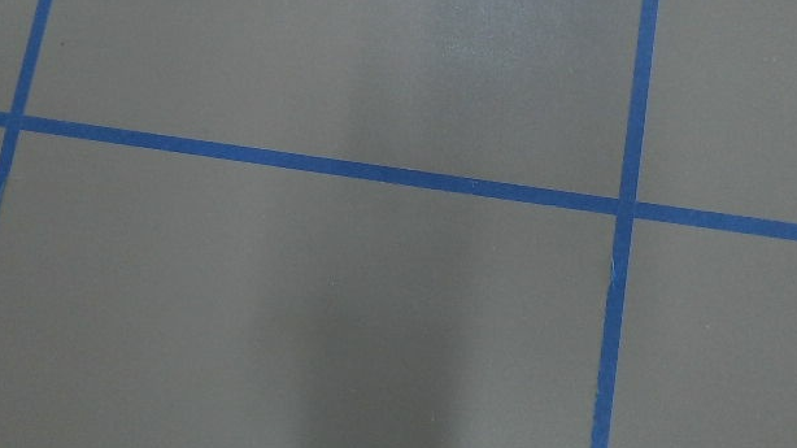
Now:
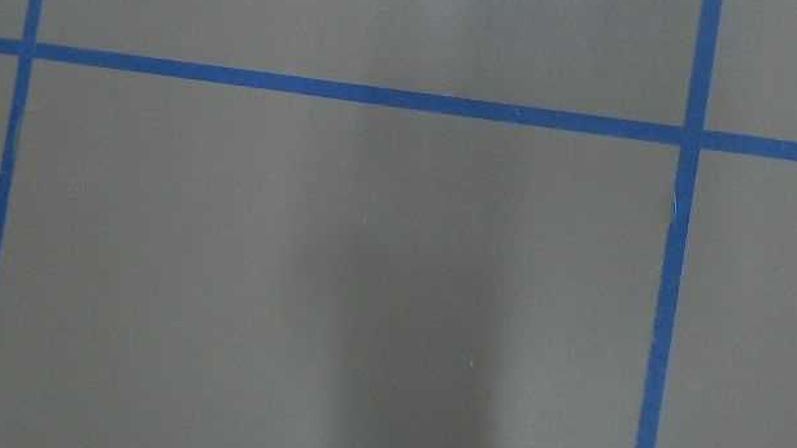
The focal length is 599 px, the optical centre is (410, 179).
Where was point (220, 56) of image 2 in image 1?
[201, 131]
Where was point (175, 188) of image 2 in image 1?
[154, 254]
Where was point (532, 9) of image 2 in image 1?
[486, 95]
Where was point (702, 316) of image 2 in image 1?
[640, 369]
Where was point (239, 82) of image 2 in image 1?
[219, 155]
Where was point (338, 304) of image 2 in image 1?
[308, 363]
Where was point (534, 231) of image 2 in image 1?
[489, 293]
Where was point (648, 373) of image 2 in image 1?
[594, 424]
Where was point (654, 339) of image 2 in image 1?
[599, 392]
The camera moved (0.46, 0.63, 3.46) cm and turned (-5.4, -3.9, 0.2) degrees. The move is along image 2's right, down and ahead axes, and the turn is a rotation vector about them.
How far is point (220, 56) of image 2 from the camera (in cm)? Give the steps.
Match in image 1: (201, 131)
Lens distortion: small
Corrected for the turn = (201, 131) rotated by (5.4, 3.9, -0.2) degrees = (243, 76)
Parallax in x = 243 − 220 = 23 px
Pixels from centre = 243 − 410 = -167 px
Depth = (focal length × move right − pixels from centre × move ahead) ÷ parallax = (599 × 0.46 − (-167) × 3.46) ÷ 23 = (275.54 − (-577.82)) ÷ 23 = 853.36 ÷ 23 = 37.1 cm
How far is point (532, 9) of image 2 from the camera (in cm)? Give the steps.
Match in image 1: (486, 95)
Lens distortion: small
Corrected for the turn = (486, 95) rotated by (5.4, 3.9, -0.2) degrees = (529, 35)
Parallax in y = 35 − 9 = 26 px
Pixels from centre = 35 − 179 = -144 px
Depth = (focal length × move down − pixels from centre × move ahead) ÷ parallax = (599 × 0.63 − (-144) × 3.46) ÷ 26 = (377.37 − (-498.24)) ÷ 26 = 875.61 ÷ 26 = 33.7 cm
